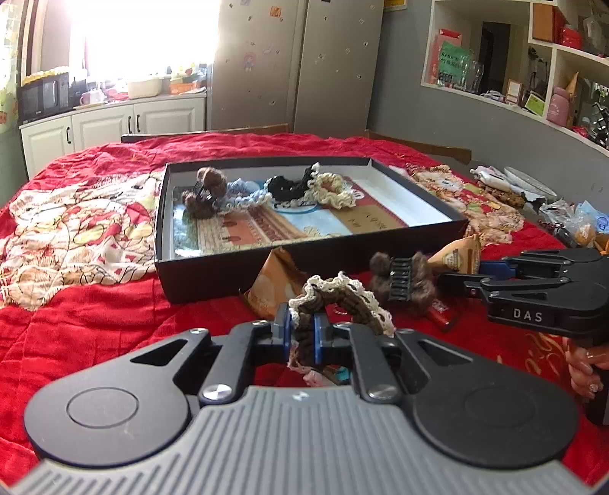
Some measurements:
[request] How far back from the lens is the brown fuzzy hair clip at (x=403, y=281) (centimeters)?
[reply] About 19.8 centimeters.
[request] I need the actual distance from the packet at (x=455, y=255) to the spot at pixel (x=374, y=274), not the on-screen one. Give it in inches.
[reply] About 2.9 inches.
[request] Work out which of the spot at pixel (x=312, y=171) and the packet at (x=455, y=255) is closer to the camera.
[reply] The packet at (x=455, y=255).
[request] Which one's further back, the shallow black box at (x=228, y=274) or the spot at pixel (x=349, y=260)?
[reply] The spot at pixel (x=349, y=260).
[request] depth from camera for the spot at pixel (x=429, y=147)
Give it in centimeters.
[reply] About 92.4 centimeters.
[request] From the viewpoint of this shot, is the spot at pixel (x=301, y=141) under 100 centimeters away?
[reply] Yes.
